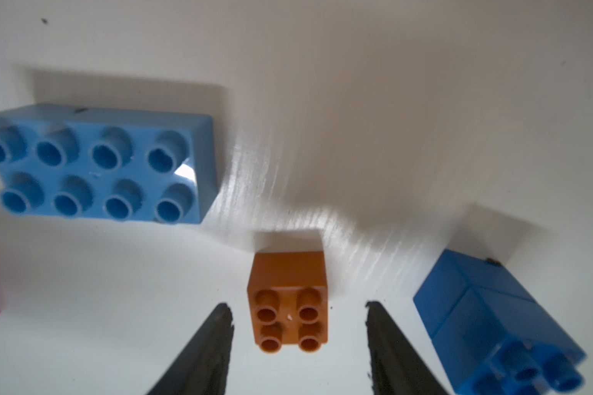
In this shot, the vertical image direction of the short brown-orange lego brick at (288, 302) with respect to the long light-blue brick at (96, 166) is down.
To reach the short brown-orange lego brick at (288, 302), the long light-blue brick at (96, 166) would have to move horizontally in the image, toward the right.
